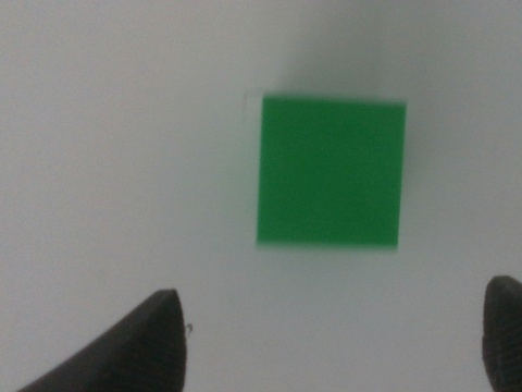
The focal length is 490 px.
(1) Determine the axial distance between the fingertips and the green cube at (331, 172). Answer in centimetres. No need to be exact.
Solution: 5 cm
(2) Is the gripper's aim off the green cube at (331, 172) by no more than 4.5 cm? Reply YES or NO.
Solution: YES
